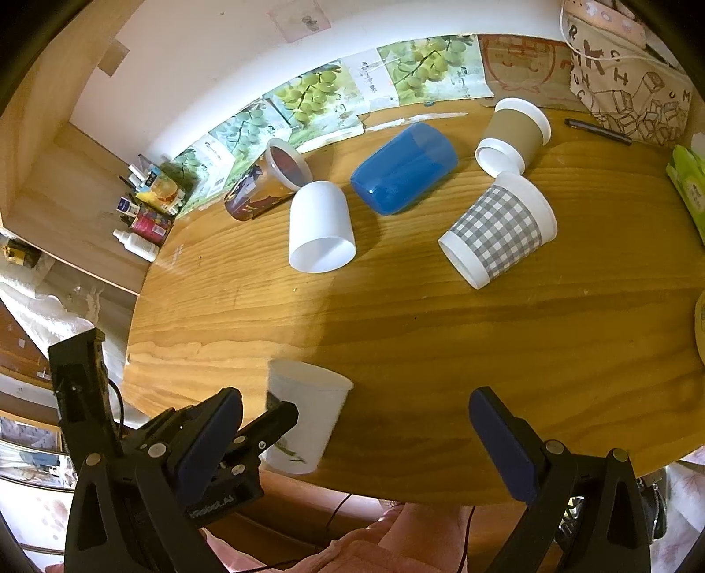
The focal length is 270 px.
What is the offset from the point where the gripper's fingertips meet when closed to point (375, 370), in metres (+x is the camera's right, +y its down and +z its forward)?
(0.015, 0.015, 0.106)

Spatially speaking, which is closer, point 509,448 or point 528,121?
point 509,448

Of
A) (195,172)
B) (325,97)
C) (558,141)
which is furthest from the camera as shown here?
(195,172)

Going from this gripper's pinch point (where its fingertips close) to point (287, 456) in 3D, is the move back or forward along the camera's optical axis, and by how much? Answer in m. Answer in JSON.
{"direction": "forward", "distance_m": 0.055}

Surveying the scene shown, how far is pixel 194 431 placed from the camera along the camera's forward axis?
74mm

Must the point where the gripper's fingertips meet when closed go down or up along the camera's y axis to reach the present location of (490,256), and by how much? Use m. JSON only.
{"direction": "up", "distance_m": 0.076}

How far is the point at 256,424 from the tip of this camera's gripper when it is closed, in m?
0.067

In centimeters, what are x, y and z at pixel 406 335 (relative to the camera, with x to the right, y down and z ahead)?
(4.3, 2.1, 23.4)

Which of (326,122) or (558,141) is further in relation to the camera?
(326,122)

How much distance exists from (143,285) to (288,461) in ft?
1.937

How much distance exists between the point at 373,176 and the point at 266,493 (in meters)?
1.331

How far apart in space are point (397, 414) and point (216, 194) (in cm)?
52.0

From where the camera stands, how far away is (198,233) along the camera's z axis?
0.444 meters

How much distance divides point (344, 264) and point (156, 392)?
400mm

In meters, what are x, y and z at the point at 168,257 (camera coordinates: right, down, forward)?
(-0.406, -0.117, 0.479)

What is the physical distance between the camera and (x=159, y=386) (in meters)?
0.367

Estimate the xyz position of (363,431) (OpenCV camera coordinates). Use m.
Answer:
(0.006, 0.105, 0.222)

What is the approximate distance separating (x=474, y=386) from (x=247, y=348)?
246 millimetres

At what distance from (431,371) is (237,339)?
23.1 centimetres

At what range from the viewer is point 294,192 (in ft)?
1.060

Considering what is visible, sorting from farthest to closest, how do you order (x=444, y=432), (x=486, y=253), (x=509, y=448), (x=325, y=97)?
(x=325, y=97) > (x=444, y=432) > (x=486, y=253) > (x=509, y=448)

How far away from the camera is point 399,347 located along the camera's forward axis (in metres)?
0.233

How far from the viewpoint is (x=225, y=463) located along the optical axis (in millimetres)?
110

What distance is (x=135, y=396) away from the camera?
40.4cm

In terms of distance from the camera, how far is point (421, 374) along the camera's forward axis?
0.218 metres

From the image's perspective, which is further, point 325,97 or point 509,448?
point 325,97

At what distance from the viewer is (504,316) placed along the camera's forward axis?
8.03 inches
